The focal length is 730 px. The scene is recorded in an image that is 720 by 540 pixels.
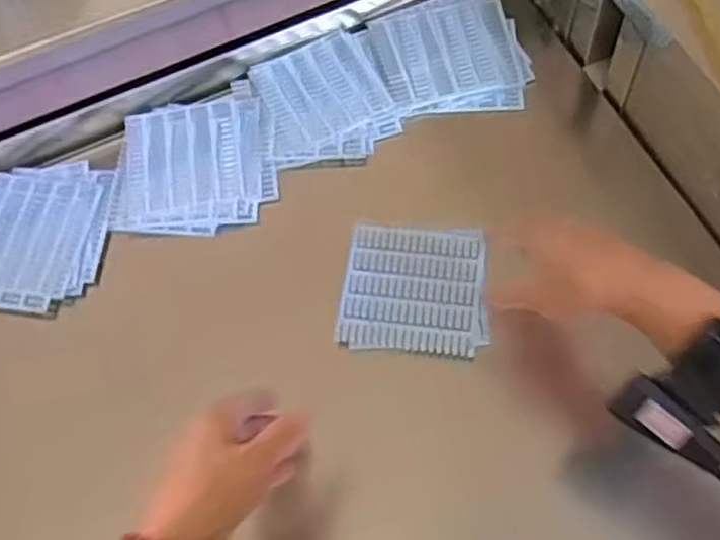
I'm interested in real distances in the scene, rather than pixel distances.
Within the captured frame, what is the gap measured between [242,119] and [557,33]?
1.052ft

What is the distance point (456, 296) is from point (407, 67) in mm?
245

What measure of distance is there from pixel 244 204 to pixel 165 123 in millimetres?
119

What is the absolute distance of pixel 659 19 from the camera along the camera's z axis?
55.7 centimetres

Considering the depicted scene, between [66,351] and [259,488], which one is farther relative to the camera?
[66,351]

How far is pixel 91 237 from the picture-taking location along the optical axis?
0.645 metres

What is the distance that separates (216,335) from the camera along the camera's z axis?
0.977 metres

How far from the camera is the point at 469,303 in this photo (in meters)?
0.572

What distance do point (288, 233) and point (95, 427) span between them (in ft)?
1.153

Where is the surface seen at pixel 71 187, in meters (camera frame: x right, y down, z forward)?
(-0.259, -0.074, 0.667)

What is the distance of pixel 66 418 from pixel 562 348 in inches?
22.41

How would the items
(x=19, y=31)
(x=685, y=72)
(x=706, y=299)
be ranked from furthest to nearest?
(x=19, y=31) → (x=685, y=72) → (x=706, y=299)

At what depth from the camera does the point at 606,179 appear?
29.17 inches

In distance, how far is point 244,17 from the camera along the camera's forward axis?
0.672 m

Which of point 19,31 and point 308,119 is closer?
point 308,119

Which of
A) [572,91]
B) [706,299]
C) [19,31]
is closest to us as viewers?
[706,299]

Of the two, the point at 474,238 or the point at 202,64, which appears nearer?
the point at 474,238

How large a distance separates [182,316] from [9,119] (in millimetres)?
367

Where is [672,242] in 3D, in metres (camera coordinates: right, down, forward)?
(0.294, -0.026, 0.668)

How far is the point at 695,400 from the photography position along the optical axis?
0.399m

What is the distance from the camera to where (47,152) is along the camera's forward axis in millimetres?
705

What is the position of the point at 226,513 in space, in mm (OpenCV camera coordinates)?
(-72, 132, 398)

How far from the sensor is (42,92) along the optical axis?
0.652 meters
